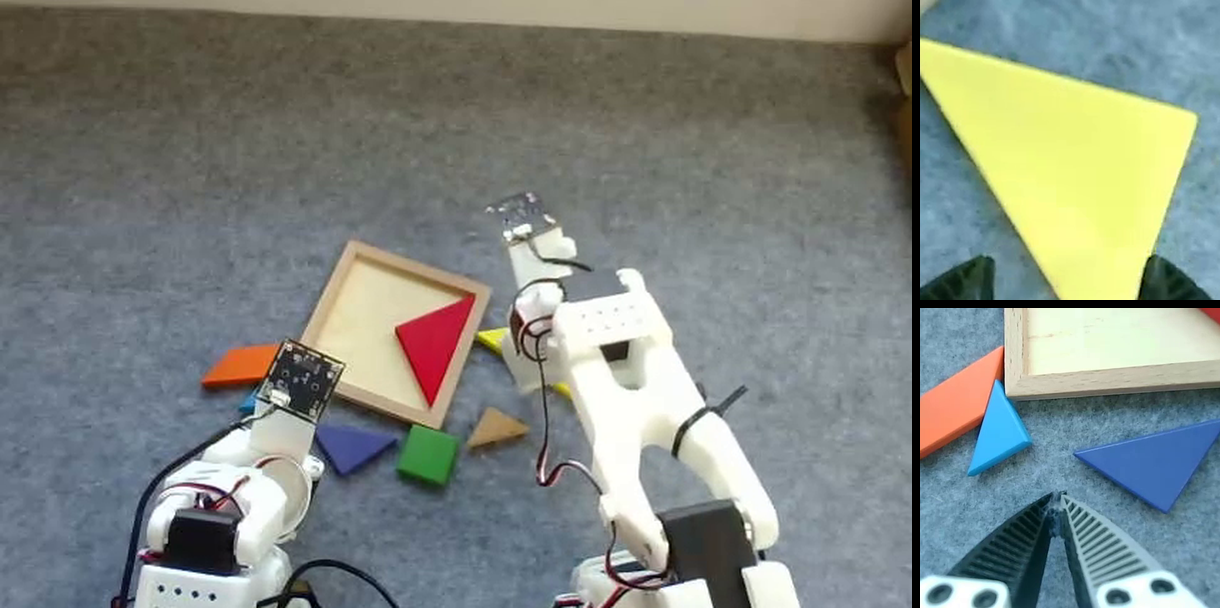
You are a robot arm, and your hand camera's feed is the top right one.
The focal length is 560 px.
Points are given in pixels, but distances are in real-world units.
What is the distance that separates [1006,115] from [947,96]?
14 mm

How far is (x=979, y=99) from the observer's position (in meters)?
0.13

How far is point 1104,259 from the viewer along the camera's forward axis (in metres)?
0.14

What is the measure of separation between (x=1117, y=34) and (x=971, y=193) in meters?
0.05

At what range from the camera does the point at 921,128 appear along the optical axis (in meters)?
0.14

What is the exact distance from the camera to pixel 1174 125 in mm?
131

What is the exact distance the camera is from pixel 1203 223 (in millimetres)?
146

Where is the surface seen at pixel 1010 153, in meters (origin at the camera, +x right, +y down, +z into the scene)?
(-0.014, 0.001, 0.130)

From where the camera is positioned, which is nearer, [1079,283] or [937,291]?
[937,291]

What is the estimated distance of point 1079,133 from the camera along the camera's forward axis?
0.426 feet

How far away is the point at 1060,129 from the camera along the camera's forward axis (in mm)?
129

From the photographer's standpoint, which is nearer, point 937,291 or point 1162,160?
point 937,291

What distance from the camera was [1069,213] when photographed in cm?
13.4

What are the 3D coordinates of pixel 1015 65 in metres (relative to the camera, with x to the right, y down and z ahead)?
(-0.012, -0.019, 0.126)

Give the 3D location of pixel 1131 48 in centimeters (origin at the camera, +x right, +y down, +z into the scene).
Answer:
(1.4, -2.4, 13.4)

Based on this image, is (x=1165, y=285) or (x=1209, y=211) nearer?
(x=1165, y=285)

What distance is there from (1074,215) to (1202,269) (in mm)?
39

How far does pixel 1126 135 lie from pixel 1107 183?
1.2cm

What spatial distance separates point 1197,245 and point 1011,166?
5.3cm

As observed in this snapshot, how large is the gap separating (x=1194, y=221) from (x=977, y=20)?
7.3cm

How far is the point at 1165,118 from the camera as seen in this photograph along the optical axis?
13.0cm
